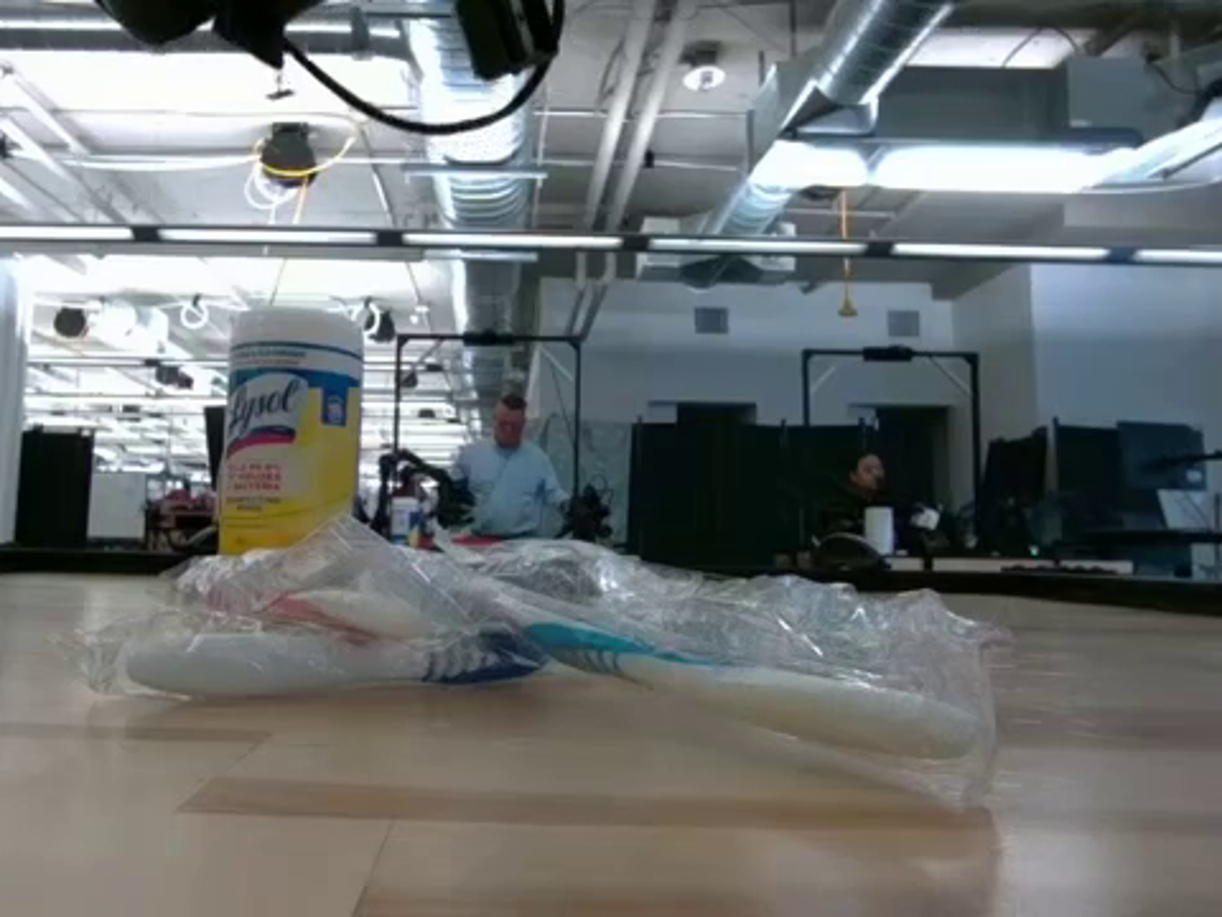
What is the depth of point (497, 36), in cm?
34.1
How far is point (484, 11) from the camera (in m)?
0.338
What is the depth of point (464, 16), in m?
0.343
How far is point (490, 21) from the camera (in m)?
0.339
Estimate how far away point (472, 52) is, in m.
0.352
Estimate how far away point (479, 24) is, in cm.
34.2
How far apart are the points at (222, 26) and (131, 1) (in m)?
0.046
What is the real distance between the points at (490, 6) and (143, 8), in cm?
17.9
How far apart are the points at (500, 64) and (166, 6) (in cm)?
17.5
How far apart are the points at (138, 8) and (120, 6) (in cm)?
0.9
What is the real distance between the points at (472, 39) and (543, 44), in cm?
3.4
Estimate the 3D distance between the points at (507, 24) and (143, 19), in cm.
19.1
